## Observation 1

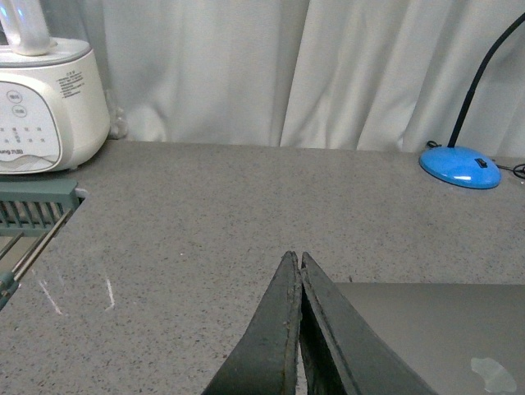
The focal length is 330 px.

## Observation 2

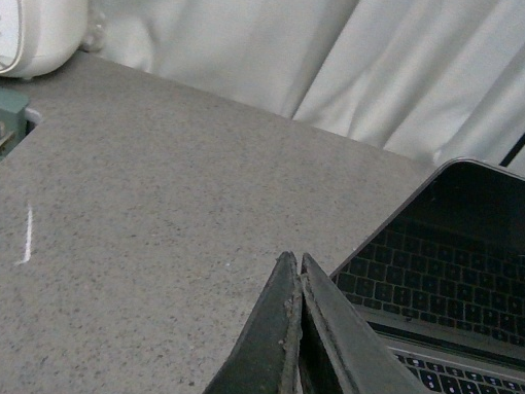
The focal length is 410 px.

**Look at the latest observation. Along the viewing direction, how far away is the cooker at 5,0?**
39.8 centimeters

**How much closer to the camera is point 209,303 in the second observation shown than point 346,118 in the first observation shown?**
30.8 centimeters

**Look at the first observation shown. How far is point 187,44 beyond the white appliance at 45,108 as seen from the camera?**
11.4 centimeters

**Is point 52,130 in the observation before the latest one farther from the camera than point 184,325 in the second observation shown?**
yes

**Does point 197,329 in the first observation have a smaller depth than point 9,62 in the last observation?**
yes

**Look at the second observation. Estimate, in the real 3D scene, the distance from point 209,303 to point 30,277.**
14.0 centimeters

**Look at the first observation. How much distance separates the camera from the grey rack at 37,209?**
50.2 centimeters

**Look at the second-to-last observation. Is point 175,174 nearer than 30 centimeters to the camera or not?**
no

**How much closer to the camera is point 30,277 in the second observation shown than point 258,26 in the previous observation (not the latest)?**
22.0 centimeters

